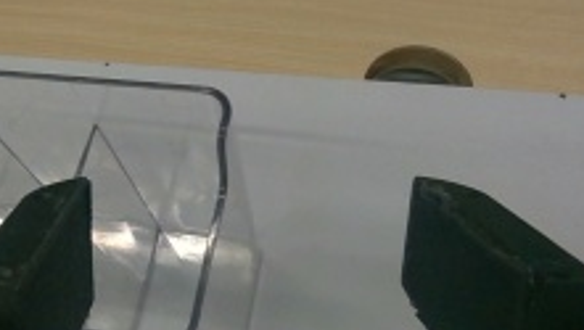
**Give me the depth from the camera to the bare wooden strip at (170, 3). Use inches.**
12.5 inches.

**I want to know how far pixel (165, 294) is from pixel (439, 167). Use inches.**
4.8 inches.

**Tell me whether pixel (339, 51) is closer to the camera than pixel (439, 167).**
No.

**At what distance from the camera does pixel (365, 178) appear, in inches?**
9.5 inches.

